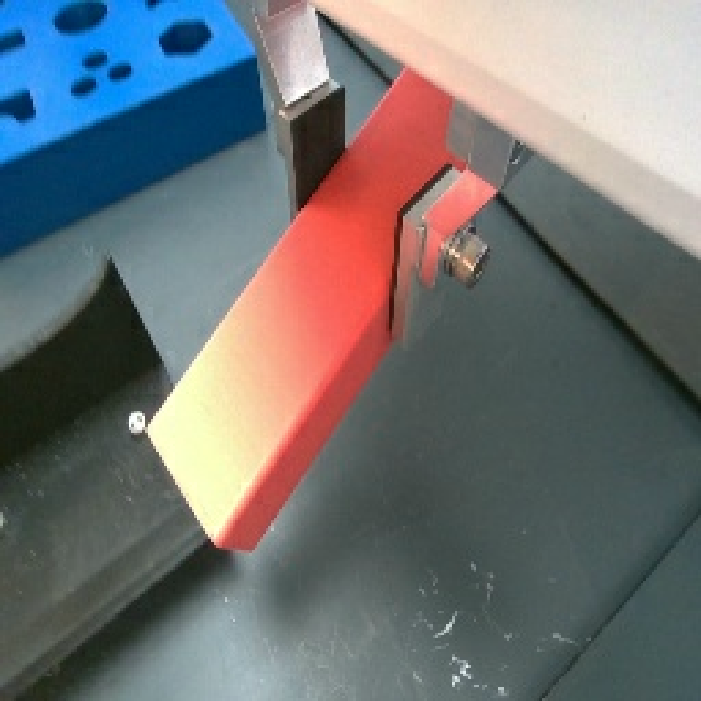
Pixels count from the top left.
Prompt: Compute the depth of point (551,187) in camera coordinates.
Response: Approx. 29.1cm.

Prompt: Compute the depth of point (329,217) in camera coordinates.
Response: Approx. 14.5cm.

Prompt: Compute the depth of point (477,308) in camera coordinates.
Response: Approx. 27.9cm.

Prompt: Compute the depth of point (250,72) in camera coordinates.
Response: Approx. 32.7cm.

